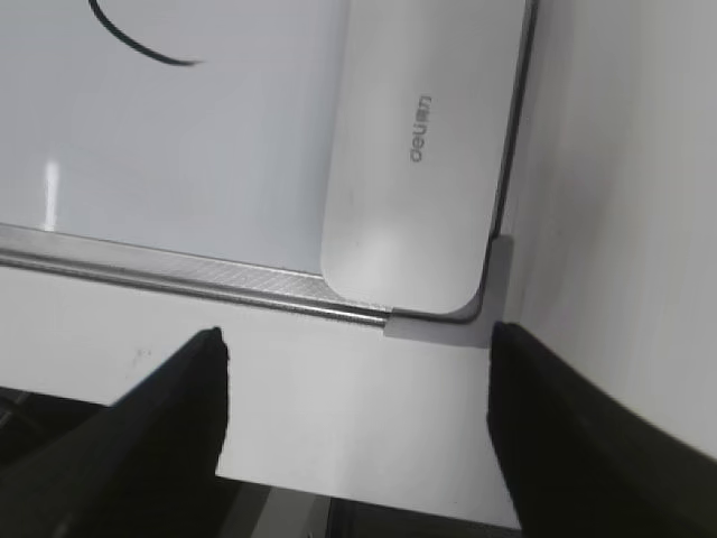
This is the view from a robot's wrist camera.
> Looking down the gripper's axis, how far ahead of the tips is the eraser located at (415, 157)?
0.095 m
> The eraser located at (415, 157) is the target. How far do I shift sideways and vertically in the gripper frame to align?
0.023 m to the right, 0.021 m up
